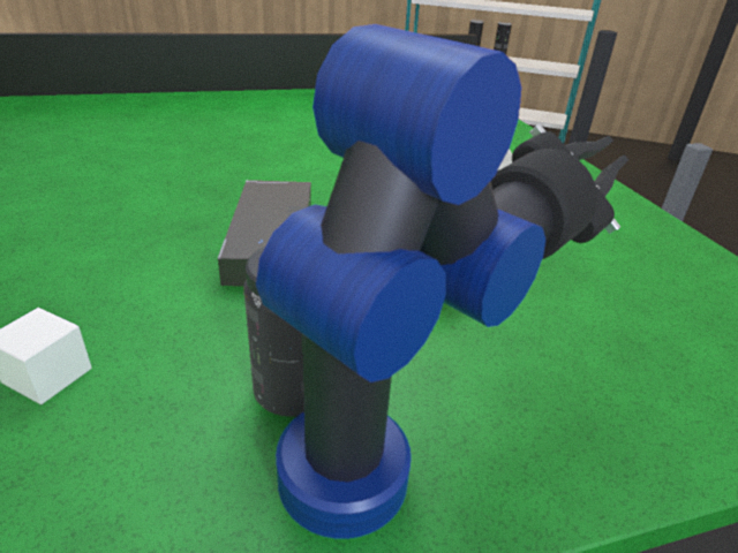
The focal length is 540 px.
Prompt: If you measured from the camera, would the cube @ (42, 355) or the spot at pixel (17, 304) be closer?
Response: the cube @ (42, 355)

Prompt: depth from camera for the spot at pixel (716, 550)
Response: 110.6 cm

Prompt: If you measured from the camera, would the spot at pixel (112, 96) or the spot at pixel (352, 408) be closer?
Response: the spot at pixel (352, 408)

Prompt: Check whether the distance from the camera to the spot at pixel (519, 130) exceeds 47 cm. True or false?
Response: true

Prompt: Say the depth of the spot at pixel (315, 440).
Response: 32.5 cm

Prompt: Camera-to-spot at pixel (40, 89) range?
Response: 105.3 cm

